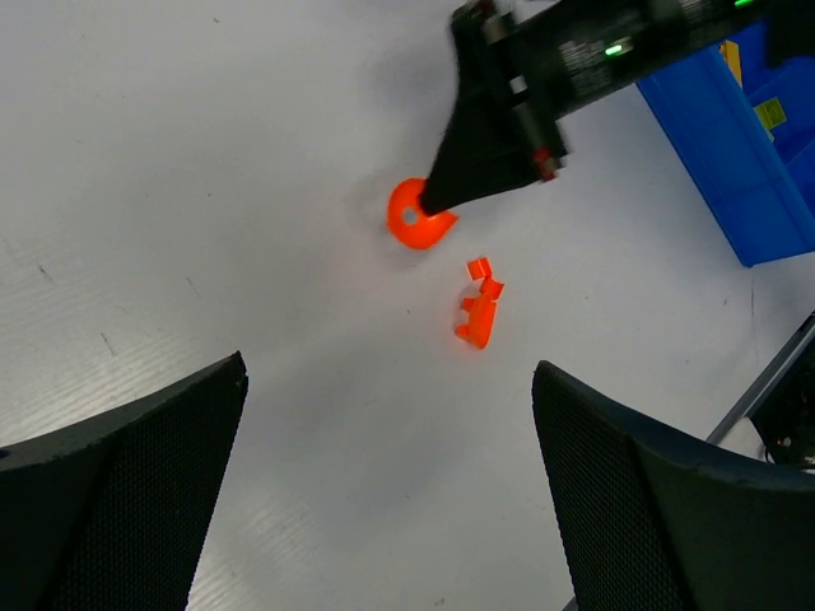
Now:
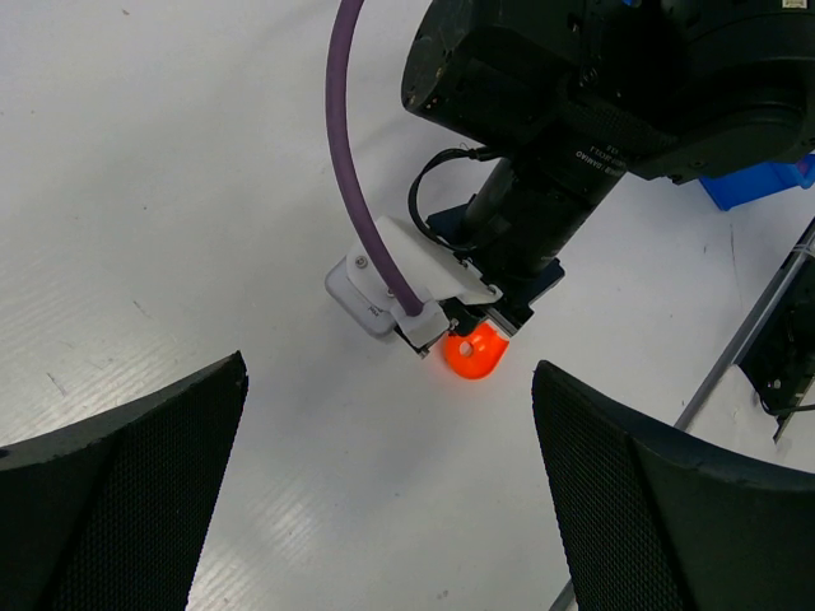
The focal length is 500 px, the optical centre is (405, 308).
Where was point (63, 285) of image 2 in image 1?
[126, 254]
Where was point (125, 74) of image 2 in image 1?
[208, 73]
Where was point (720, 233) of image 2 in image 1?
[741, 288]
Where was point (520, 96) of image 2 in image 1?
moved
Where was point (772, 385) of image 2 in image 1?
[782, 442]
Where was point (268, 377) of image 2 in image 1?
[299, 365]
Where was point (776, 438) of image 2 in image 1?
hidden
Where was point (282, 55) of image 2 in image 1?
[349, 73]
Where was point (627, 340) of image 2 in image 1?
[642, 379]
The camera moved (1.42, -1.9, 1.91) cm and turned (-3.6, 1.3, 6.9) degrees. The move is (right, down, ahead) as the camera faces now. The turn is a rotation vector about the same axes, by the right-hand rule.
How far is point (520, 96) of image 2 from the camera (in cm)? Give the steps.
Same point in image 1: it moved, so can't triangulate
Estimated depth: about 20.0 cm
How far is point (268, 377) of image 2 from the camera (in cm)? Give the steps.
Same point in image 1: (299, 365)
Lens distortion: small
Corrected for the turn = (299, 365) rotated by (3.6, -1.3, -6.9) degrees = (294, 347)
Disparity in y = 347 - 377 = -30 px
Pixels from centre = 347 - 308 = 39 px
Depth = (focal length * move down - pixels from centre * move ahead) / disparity = (500 * (-1.9) - 39 * 1.91) / (-30) = (-950 - 74.49) / (-30) = -1024.49 / (-30) = 34.1 cm
